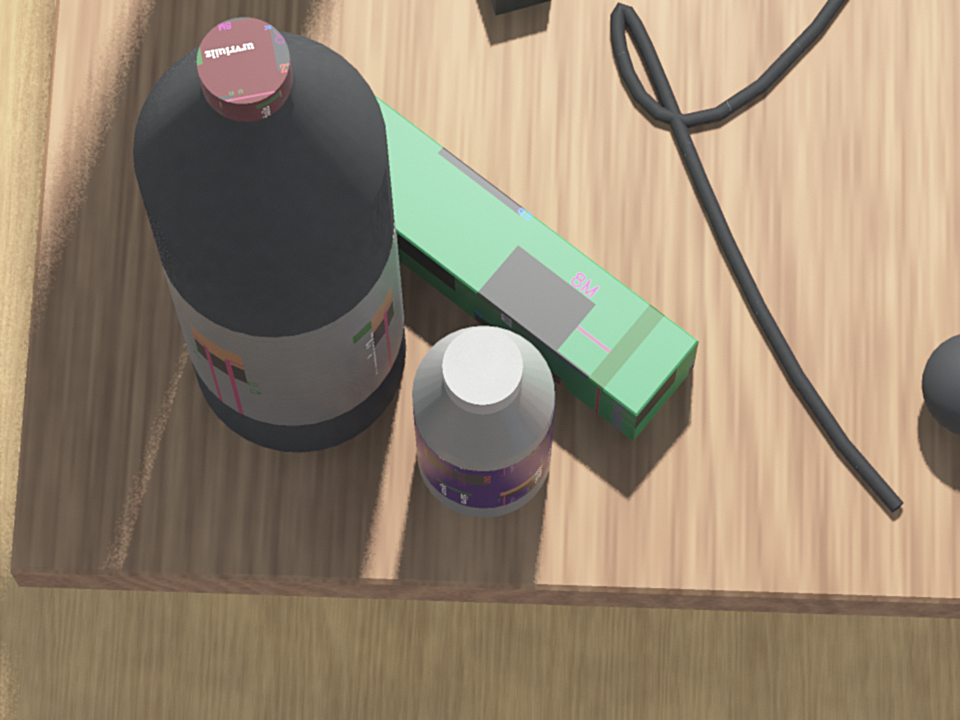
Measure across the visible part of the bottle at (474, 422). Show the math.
Actual span ≈ 5.4 cm
Edges: (414, 426), (553, 417)
Span in the image = √((553 - 414)² + (426 - 417)²) = 139 px
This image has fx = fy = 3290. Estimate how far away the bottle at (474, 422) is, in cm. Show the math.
Distance from the camera = focal length · actual span / span in the image = 3290 · 5.4 / 139 = 127.8 cm
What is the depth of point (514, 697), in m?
2.223
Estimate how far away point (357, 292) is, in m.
1.187
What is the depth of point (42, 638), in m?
2.237
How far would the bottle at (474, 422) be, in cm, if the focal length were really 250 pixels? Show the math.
Distance from the camera = focal length · actual span / span in the image = 250 · 5.4 / 139 = 9.7 cm
